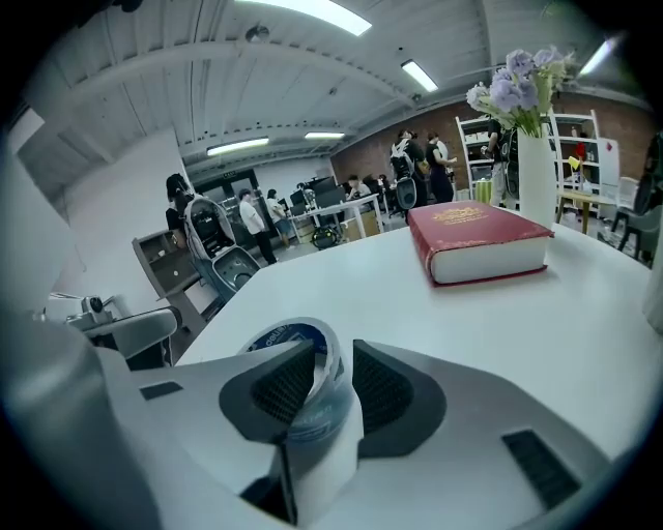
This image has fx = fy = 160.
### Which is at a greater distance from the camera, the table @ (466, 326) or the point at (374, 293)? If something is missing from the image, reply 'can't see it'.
point at (374, 293)

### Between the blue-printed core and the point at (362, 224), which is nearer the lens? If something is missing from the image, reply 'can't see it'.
blue-printed core

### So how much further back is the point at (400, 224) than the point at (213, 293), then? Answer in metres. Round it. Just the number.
1.3

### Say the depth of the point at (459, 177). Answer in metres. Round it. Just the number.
2.8

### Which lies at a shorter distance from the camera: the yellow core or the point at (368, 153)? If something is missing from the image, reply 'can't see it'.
can't see it

